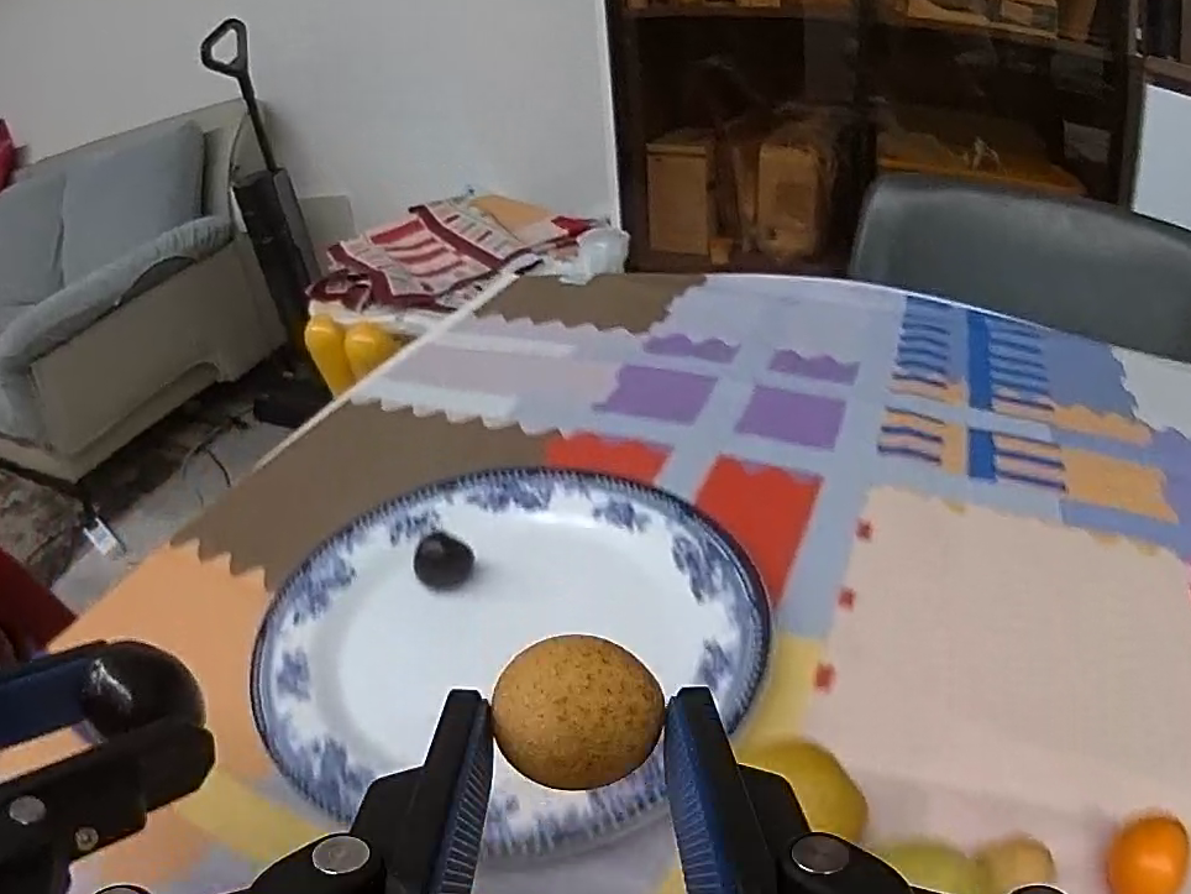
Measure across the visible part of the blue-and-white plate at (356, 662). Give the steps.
Actual span: about 22.0 cm
Edge pixels: (251, 685), (753, 567)
Span in the image = sqrt((753 - 251)^2 + (685 - 567)^2) = 516 px
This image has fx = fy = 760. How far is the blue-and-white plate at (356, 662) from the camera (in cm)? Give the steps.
Distance from the camera = focal length * actual span / span in the image = 760 * 22.0 / 516 = 32.4 cm
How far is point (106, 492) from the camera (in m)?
1.792
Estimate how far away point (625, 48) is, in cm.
109.8
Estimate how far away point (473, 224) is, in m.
1.511
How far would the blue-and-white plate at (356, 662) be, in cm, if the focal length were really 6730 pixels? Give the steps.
Distance from the camera = focal length * actual span / span in the image = 6730 * 22.0 / 516 = 286.9 cm
